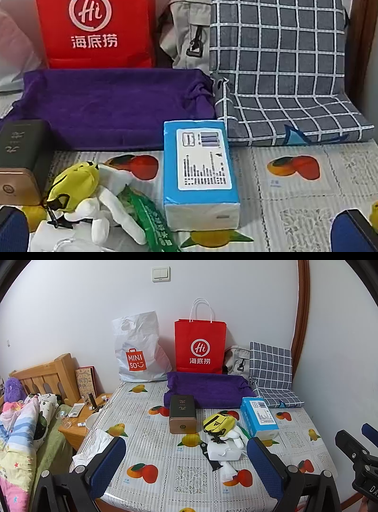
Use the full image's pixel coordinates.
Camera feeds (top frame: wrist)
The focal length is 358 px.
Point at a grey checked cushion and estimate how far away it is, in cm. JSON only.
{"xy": [282, 56], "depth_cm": 64.5}
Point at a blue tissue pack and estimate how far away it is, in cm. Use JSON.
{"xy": [200, 171], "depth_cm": 43.8}
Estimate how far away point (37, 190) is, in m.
0.446
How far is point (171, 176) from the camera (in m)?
0.432
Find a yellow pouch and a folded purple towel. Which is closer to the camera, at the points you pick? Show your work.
Yellow pouch: pixel (74, 180), depth ≈ 37.7 cm
Folded purple towel: pixel (114, 108), depth ≈ 64.9 cm
Compare the depths: 37.7 < 64.9
Closer: yellow pouch
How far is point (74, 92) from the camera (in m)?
0.692
